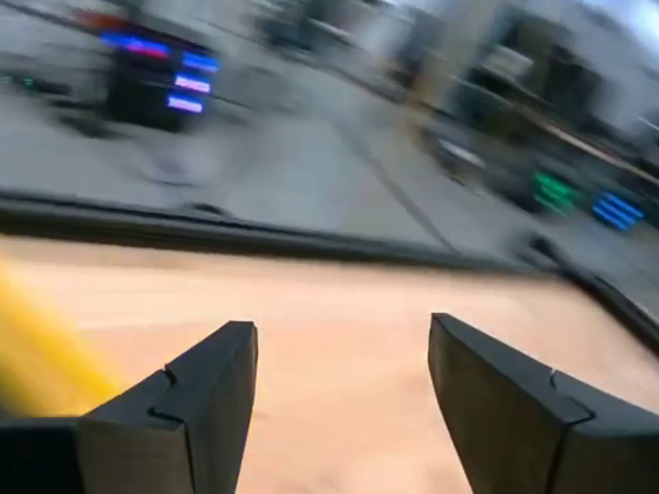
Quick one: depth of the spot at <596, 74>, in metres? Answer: approximately 4.4 metres
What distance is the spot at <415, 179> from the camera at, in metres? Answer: approximately 3.8 metres
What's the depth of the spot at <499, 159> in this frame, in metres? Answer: approximately 4.7 metres
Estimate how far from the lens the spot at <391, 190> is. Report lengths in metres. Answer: approximately 3.4 metres
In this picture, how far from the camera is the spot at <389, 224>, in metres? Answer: approximately 2.8 metres
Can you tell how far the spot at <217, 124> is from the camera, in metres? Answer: approximately 2.7 metres
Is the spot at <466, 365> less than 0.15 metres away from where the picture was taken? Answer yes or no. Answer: yes
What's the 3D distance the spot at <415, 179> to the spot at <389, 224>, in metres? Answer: approximately 1.2 metres
